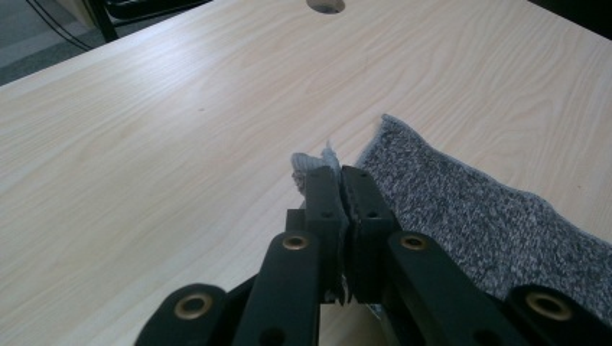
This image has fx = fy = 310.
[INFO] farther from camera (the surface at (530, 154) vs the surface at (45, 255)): surface at (530, 154)
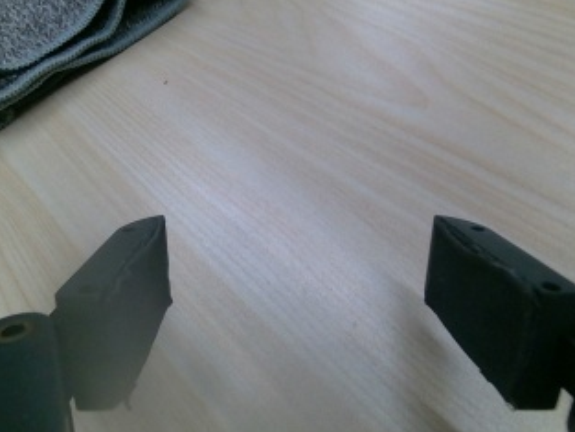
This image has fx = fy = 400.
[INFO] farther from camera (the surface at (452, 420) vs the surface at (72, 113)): surface at (72, 113)
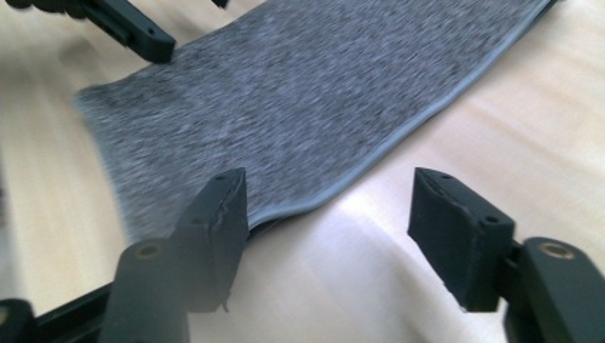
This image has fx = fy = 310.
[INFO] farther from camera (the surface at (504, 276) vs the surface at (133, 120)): surface at (133, 120)
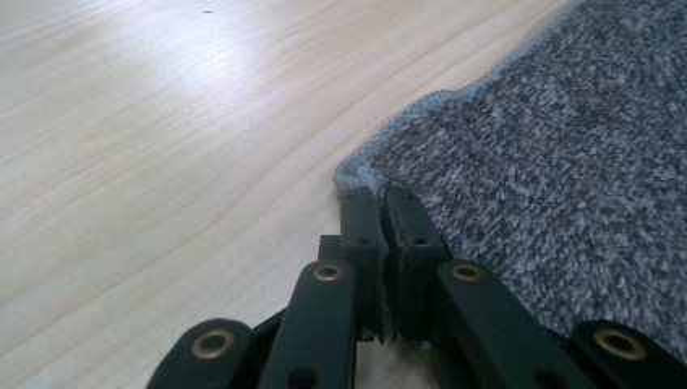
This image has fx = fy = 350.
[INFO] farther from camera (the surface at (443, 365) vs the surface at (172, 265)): surface at (172, 265)
